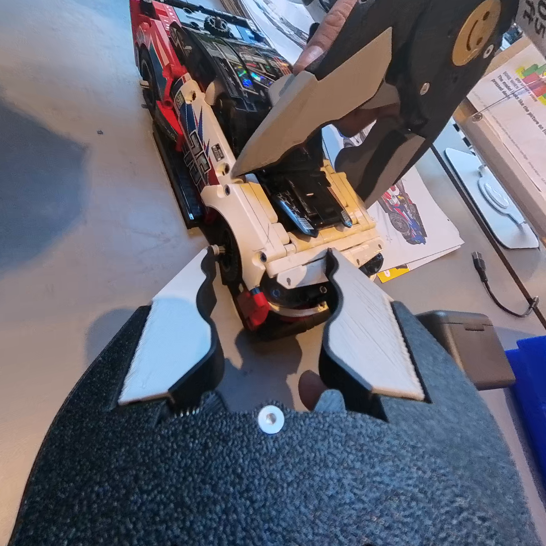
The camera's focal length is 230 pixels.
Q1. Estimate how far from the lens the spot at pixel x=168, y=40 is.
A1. I'd say 0.172 m.

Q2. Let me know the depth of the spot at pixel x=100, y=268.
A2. The depth is 0.141 m.

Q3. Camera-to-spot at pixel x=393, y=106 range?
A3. Estimated at 0.160 m.

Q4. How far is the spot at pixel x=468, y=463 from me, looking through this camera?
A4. Approximately 0.048 m.

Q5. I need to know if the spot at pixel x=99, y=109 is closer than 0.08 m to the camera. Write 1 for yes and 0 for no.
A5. 0

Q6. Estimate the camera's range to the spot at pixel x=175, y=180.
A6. Estimated at 0.176 m.

